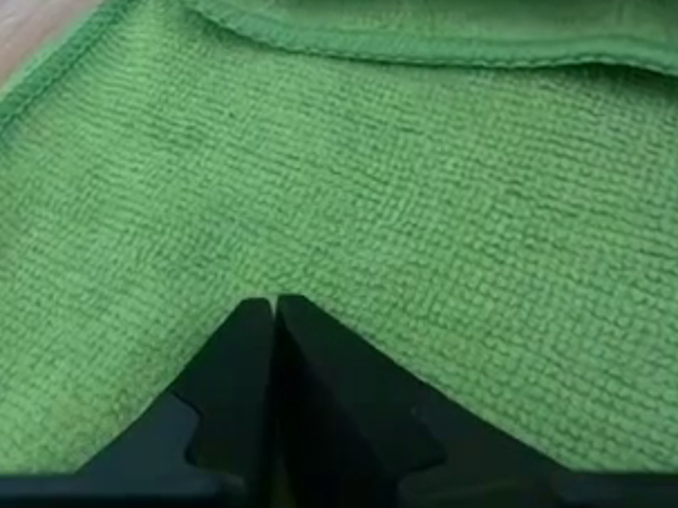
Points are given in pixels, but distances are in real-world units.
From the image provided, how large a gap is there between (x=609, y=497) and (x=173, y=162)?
0.10 m

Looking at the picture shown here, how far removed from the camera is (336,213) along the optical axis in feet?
0.39

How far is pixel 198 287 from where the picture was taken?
112 mm

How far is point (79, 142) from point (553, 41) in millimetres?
87

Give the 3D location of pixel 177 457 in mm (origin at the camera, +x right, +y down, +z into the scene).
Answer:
(-14, 17, 60)

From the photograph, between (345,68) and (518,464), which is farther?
(345,68)

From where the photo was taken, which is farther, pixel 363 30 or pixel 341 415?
pixel 363 30

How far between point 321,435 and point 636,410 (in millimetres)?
45

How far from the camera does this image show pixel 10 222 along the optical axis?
4.74 inches

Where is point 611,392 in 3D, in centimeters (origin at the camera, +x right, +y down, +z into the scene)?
(3.5, 1.8, 10.4)

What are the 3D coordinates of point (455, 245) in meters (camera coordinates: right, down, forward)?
(0.017, -0.002, 0.116)

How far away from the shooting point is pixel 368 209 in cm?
12.0

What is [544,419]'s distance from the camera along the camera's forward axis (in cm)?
10.3

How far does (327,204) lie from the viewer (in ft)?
0.39

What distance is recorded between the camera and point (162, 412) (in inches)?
2.69

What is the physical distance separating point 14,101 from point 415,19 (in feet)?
0.26

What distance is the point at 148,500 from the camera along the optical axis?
0.113 feet

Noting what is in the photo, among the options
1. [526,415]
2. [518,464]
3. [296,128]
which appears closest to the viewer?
[518,464]

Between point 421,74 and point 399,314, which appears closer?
point 399,314

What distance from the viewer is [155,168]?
0.12m

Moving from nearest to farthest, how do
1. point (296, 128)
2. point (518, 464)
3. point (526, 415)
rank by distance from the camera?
point (518, 464)
point (526, 415)
point (296, 128)

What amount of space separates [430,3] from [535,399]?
0.08 metres

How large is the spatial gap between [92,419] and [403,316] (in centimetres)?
4.8
